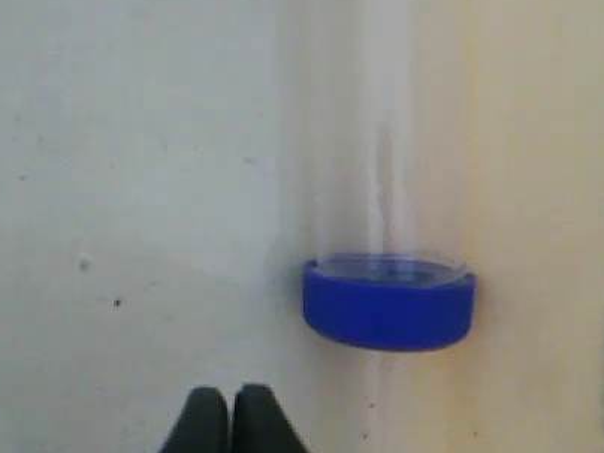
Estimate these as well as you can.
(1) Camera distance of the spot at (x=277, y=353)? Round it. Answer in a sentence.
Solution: The distance from the camera to the spot at (x=277, y=353) is 16 centimetres.
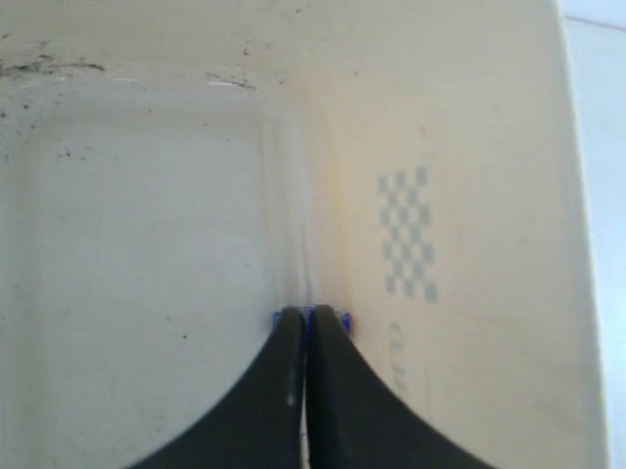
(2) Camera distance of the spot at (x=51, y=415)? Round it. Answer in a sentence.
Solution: The distance from the camera to the spot at (x=51, y=415) is 20 centimetres.
